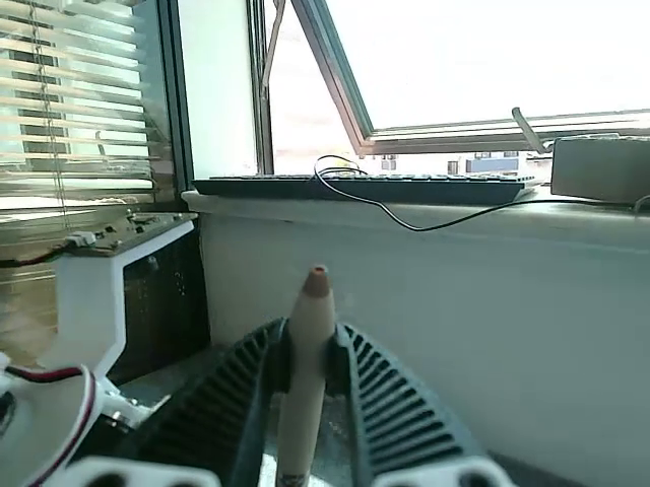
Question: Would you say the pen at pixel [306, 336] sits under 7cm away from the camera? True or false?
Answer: false

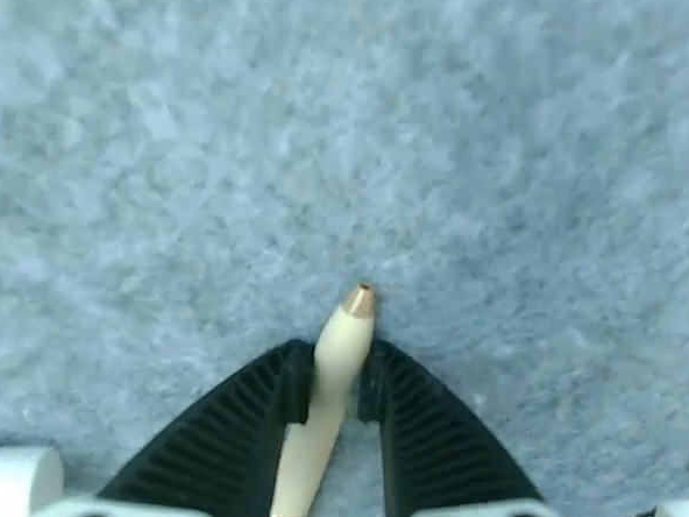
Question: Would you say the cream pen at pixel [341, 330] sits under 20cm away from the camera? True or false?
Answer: true

